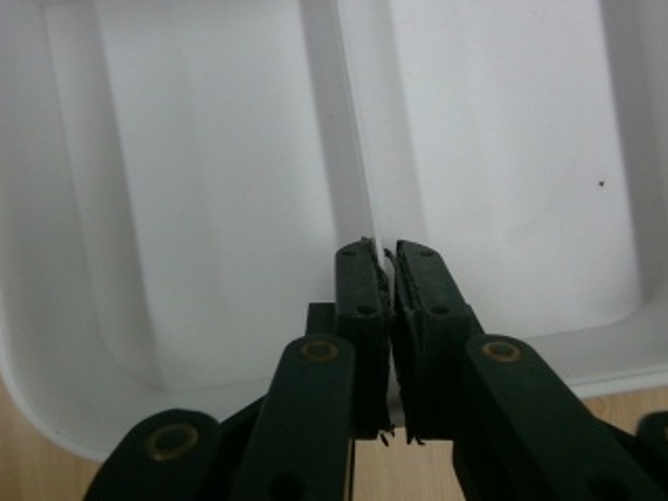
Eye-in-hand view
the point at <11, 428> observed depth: 24.8 cm
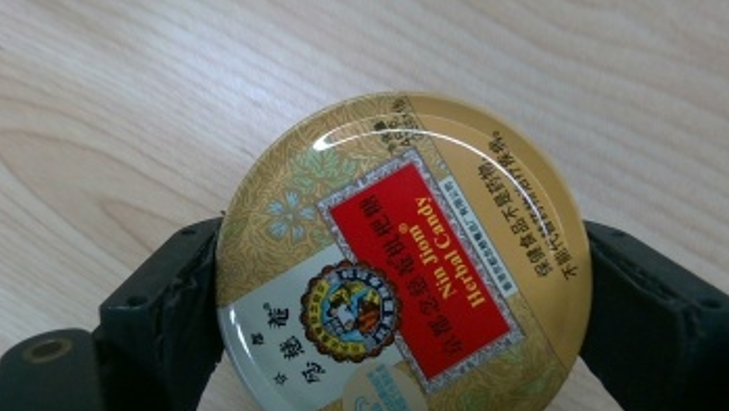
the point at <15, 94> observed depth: 13.3 cm
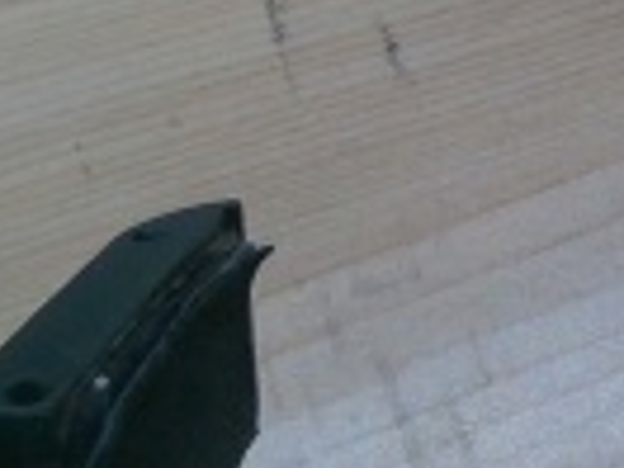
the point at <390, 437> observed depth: 17.6 cm
